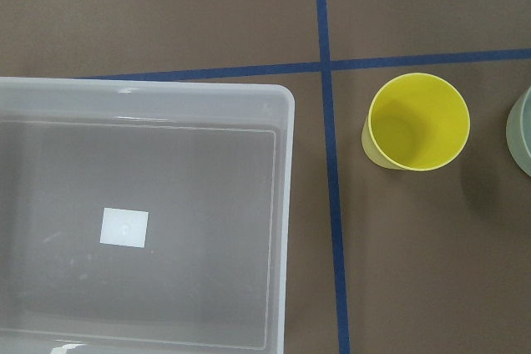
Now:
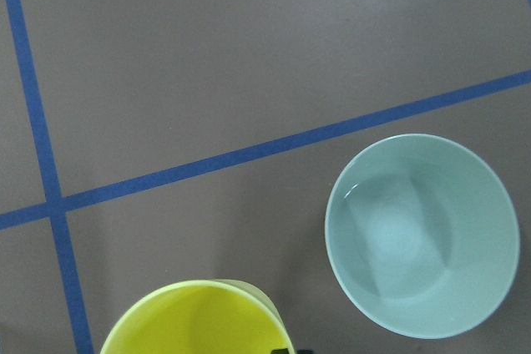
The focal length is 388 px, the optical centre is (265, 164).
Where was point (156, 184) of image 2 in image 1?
[392, 65]
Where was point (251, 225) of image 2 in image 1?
hidden
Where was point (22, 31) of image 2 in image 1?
out of view
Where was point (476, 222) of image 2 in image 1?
out of view
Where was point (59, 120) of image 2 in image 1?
[335, 9]
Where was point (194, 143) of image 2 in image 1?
[423, 42]
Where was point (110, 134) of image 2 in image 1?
[367, 25]
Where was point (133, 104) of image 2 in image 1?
[385, 7]
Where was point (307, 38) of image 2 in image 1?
out of view
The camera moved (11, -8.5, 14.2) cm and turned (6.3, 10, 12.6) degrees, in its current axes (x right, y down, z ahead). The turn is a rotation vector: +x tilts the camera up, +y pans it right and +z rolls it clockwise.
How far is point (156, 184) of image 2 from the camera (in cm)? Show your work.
Same point in image 1: (392, 65)
Lens distortion: small
With the camera's turn undone = (392, 65) rotated by (-6.3, -10, -12.6) degrees = (300, 95)
Disparity in x = 300 - 156 = 144 px
Pixels from centre = 300 - 265 = 35 px
Depth = (focal length · move right - pixels from centre · move ahead) / disparity = (388 · 11 - 35 · 14.2) / 144 = (4268 - 497) / 144 = 3771 / 144 = 26.2 cm
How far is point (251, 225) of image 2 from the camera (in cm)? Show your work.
Same point in image 1: hidden, so can't triangulate
Depth ≈ 26.1 cm
